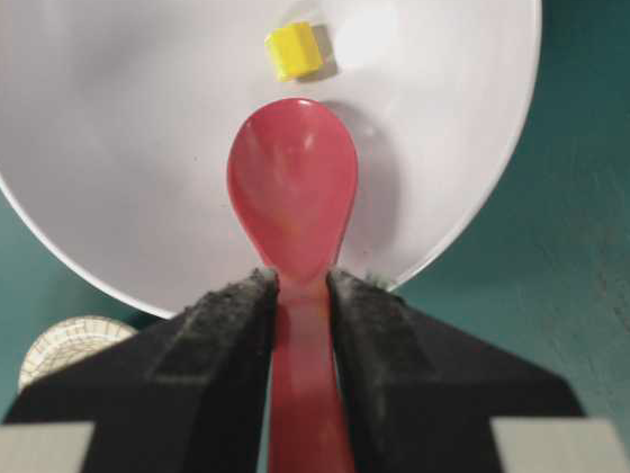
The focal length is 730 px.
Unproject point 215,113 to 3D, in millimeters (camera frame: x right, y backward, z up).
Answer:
(-32, -237, 40)

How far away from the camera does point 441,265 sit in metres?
0.252

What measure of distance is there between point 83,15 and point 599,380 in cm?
20.5

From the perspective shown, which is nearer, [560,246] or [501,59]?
[501,59]

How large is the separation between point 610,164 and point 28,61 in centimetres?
17.9

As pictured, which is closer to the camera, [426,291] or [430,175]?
[430,175]

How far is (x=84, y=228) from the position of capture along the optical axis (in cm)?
20.3

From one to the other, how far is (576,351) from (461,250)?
0.053 meters

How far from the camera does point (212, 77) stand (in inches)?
9.29

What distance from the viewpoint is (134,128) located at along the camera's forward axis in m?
0.226

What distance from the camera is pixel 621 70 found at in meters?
0.231

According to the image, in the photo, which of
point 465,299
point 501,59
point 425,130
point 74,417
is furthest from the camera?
point 465,299

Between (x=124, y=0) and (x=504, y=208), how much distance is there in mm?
137

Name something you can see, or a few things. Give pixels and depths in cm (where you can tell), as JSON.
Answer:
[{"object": "small yellow hexagonal prism block", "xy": [294, 50], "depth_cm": 22.2}, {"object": "white bowl", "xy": [128, 143], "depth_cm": 22.4}, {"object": "pink-red spoon", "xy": [294, 189]}]

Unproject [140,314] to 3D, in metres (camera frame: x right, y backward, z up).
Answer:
(-0.064, -0.268, -0.029)

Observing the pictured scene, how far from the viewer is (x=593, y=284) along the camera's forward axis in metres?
0.246

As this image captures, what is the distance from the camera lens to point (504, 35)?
0.612 feet

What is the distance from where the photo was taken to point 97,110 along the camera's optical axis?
21.8 cm
